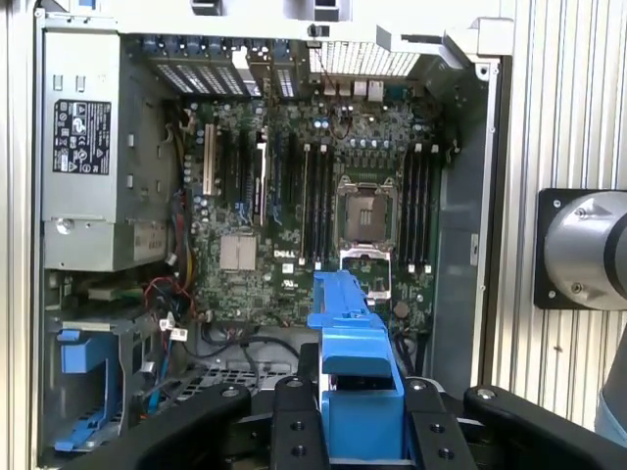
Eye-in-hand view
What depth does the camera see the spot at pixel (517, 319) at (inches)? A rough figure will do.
Somewhere near 21in.
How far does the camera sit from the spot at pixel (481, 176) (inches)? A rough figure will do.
Roughly 14in from the viewpoint.
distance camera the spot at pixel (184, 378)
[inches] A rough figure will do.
19in from the camera.
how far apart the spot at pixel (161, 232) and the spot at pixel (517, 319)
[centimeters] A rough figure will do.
I'd say 48cm.
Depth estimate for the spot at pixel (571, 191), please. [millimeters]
Maybe 508mm.
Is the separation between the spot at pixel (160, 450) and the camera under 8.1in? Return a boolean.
true
